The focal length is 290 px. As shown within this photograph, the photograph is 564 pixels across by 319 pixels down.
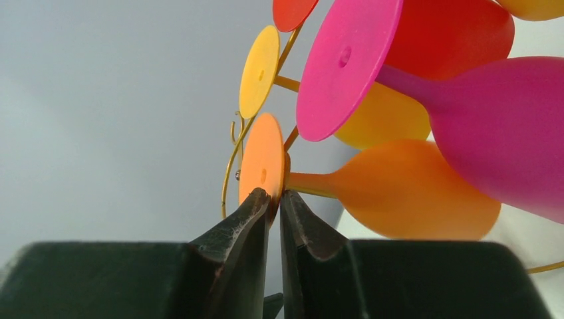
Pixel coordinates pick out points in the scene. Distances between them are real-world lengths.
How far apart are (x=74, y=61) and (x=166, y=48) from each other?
0.153 metres

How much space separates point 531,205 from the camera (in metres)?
0.137

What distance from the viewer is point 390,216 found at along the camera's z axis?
157 millimetres

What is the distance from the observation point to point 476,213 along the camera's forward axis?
0.164 m

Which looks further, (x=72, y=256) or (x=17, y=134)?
(x=17, y=134)

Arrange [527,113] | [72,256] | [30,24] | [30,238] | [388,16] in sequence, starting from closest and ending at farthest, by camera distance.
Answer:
[72,256], [388,16], [527,113], [30,24], [30,238]

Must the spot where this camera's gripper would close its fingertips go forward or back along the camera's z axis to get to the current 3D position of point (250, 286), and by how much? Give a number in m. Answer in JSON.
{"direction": "back", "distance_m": 0.063}

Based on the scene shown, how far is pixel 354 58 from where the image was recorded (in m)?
0.107

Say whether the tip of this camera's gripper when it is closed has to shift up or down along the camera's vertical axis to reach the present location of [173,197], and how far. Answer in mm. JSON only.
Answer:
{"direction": "down", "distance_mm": 66}

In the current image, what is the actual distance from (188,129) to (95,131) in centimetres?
16.6

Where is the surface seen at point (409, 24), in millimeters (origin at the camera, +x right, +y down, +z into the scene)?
(92, -95, 201)

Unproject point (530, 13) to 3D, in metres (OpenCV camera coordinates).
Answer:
(0.171, -0.098, 0.194)

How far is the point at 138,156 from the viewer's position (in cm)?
56.2

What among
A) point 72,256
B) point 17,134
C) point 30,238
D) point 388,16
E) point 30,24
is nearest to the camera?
point 72,256

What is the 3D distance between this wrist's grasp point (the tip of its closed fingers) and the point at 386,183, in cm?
6.2

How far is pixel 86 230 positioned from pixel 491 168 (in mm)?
680

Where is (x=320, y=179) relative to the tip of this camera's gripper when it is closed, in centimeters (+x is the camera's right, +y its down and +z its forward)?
(2.4, -0.7, 0.2)

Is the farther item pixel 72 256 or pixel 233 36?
pixel 233 36

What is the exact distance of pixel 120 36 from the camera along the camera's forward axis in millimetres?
493

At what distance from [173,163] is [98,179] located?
0.144m

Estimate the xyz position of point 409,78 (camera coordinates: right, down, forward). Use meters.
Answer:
(0.058, -0.036, 0.127)

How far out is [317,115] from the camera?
0.125 meters

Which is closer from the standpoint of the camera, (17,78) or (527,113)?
(527,113)

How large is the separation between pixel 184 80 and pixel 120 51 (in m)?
0.116

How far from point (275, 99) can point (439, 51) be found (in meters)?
0.417

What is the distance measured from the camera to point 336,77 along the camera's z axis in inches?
4.61

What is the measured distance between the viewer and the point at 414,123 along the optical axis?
260 mm
